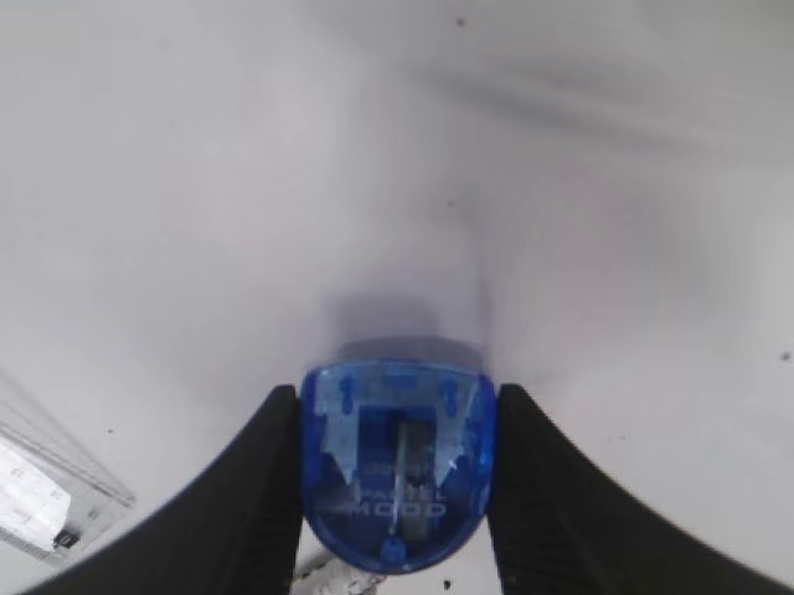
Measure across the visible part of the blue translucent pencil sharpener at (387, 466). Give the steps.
Real span ≈ 3.2 cm
Opposite edges: (303, 466), (491, 466)
Span in the image = 491 − 303 = 188 px
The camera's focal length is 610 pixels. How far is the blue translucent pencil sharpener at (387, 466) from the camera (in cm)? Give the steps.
Distance from the camera = focal length × real span ÷ span in the image = 610 × 3.2 ÷ 188 = 10.4 cm
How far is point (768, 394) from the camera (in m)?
0.122
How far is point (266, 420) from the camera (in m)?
0.100
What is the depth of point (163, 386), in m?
0.122
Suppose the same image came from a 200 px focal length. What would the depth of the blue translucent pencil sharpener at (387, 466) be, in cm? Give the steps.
Distance from the camera = focal length × real span ÷ span in the image = 200 × 3.2 ÷ 188 = 3.4 cm
